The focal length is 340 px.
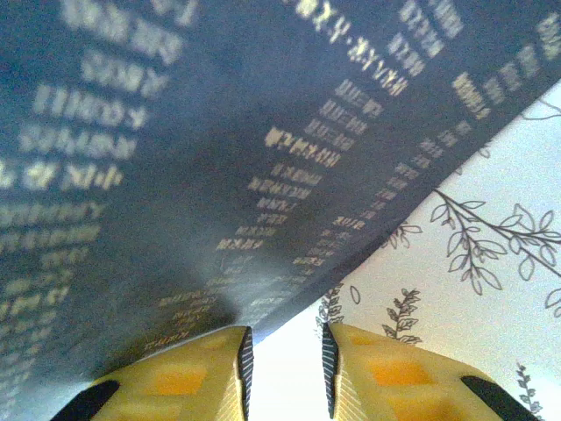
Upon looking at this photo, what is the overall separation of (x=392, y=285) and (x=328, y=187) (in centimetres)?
4.1

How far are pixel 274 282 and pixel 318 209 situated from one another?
0.024 meters

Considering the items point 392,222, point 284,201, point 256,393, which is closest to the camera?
point 284,201

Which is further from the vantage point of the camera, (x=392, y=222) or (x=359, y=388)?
(x=392, y=222)

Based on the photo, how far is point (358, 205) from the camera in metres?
0.070

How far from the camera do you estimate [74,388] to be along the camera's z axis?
0.071 m

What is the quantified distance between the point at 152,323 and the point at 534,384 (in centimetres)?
8.5

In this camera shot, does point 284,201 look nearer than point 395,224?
Yes

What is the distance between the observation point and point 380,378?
72 millimetres

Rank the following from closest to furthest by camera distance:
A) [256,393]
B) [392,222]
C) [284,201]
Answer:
[284,201] < [392,222] < [256,393]

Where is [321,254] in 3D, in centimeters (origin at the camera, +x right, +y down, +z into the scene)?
(0.9, 1.0, 7.9)

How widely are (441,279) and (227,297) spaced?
0.052 metres

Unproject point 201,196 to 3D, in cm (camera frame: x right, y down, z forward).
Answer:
(-1.2, -0.2, 4.8)

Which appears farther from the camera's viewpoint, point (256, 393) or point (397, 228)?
point (256, 393)

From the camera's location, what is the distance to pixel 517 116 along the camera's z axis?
0.071m

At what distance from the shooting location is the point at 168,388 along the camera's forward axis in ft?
0.231

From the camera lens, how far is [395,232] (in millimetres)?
87

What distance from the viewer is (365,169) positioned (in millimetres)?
64

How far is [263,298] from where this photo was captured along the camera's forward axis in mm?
83

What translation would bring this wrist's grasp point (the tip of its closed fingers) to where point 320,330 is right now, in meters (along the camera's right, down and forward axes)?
(0.010, 0.000, 0.008)

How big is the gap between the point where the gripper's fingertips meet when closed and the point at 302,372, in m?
0.020

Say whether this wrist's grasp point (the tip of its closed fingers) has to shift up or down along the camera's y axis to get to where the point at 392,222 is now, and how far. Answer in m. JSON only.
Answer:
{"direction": "up", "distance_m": 0.033}

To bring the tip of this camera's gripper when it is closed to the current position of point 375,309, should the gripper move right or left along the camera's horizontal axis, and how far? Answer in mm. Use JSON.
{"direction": "right", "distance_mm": 24}

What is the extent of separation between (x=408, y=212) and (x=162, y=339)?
63mm

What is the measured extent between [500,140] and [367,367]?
5.6 centimetres

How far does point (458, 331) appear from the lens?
0.083m

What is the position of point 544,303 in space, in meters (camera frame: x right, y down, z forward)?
(0.057, 0.021, 0.074)
